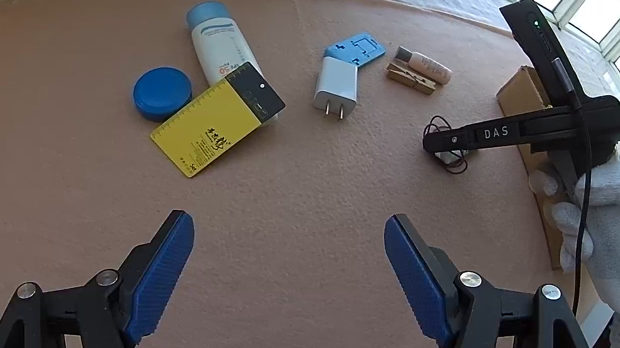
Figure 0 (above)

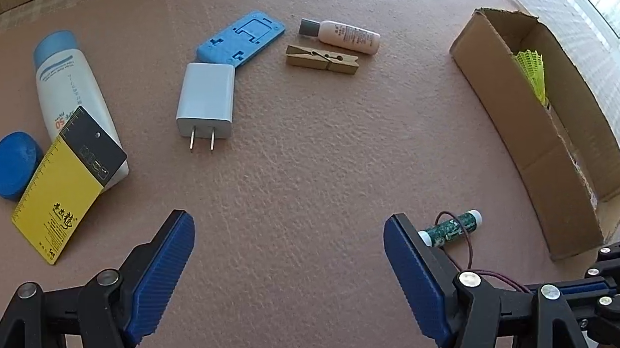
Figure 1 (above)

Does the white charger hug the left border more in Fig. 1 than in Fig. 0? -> Yes
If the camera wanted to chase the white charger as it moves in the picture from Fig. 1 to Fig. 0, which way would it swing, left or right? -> Right
